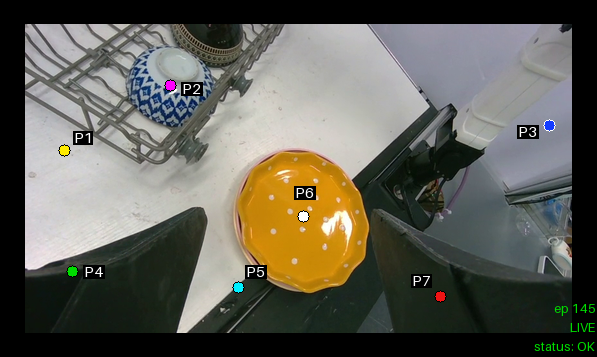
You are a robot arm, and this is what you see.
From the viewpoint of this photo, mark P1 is 0.317m away.
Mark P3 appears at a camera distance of 0.633m.
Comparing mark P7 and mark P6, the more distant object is mark P6.
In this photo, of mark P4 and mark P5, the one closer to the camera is mark P4.
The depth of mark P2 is 0.342m.
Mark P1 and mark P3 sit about 0.910m from each other.
